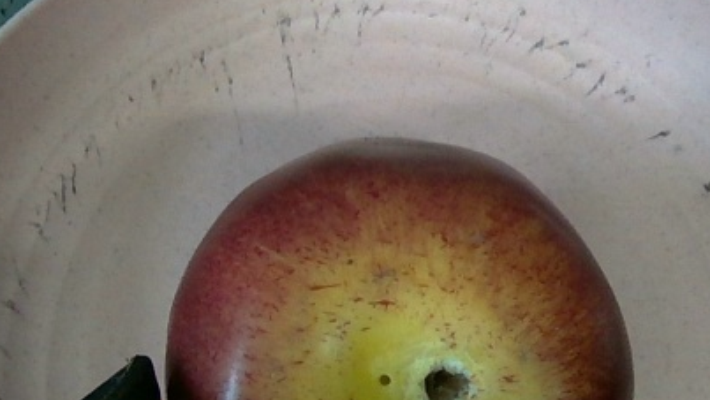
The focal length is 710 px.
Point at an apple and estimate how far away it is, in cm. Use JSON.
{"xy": [400, 379], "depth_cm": 9.1}
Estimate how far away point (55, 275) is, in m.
0.157
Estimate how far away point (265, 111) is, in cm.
17.7
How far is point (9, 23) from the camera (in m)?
0.152
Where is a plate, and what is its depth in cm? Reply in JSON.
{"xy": [268, 27], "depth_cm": 18.1}
